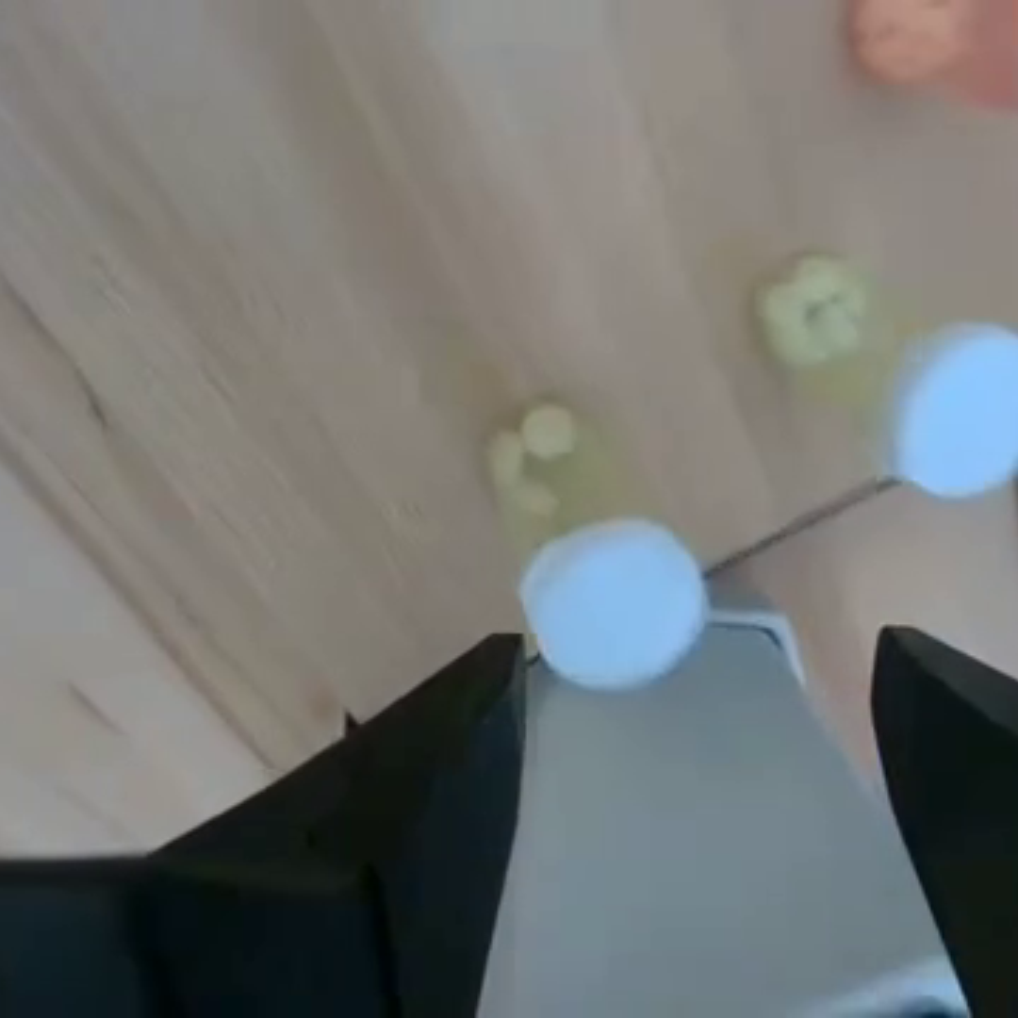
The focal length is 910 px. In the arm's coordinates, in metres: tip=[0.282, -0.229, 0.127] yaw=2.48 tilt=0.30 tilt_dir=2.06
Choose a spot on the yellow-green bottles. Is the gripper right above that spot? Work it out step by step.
Yellow-green bottles: pixel (612, 600)
Where the gripper would land: (627, 540)
Gap right in the image ≈ -0.002 m
Gap up in the image ≈ -0.009 m
Image right, in the arm's axes = (cos(yaw), sin(yaw)) = (cos(2.48), sin(2.48)) = (-0.789, 0.614)
Image up, in the arm's axes = (-sin(yaw), cos(yaw)) = (-0.614, -0.789)
Move = gap right × image right + gap up × image up = -0.002 × (-0.789, 0.614) + (-0.009) × (-0.614, -0.789) = (0.007, 0.006) m
New position = tip + move = (0.282, -0.229) + (0.007, 0.006) = (0.289, -0.223) m
Distance to move = √(0.007² + 0.006²) = 0.009 m
Lined up (within 0.02 m)? 0.009 < 0.02, so yes
